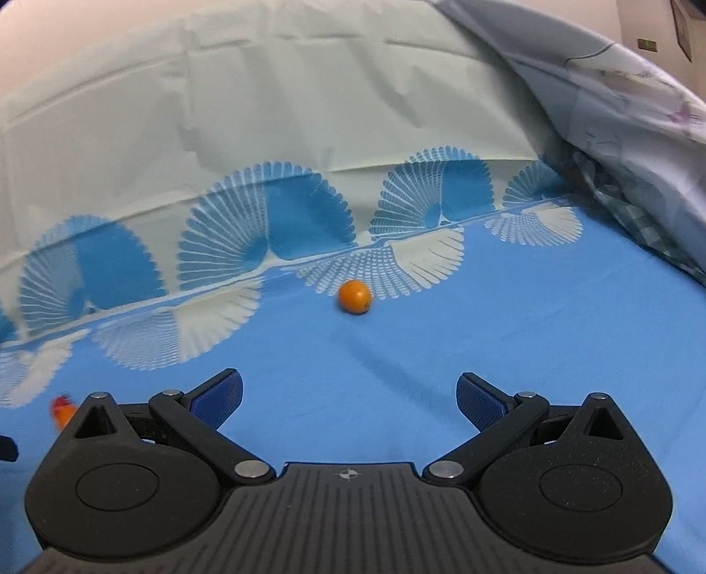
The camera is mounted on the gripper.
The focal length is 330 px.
What's the distance to the surface at 167,380 from the camera position? Answer in a sentence.
Answer:
The surface at 167,380 appears at a camera distance of 305 millimeters.
does the surface at 167,322 sit further than 600 millimeters away from the lens
Reply YES or NO.
Answer:
NO
How far back from the lens is the surface at 148,62? Answer in a sentence.
Answer:
The distance between the lens and the surface at 148,62 is 313 millimeters.
From where this photo was taken, how far away is the surface at 406,292? Answer in a sentence.
Answer:
The estimated depth of the surface at 406,292 from the camera is 390 millimeters.
How far does the camera sit from the surface at 502,33? Answer in a sentence.
Answer:
The camera depth at the surface at 502,33 is 413 millimeters.
Need depth of the surface at 567,184 from the camera. Answer in a sentence.
Answer:
The estimated depth of the surface at 567,184 from the camera is 603 millimeters.
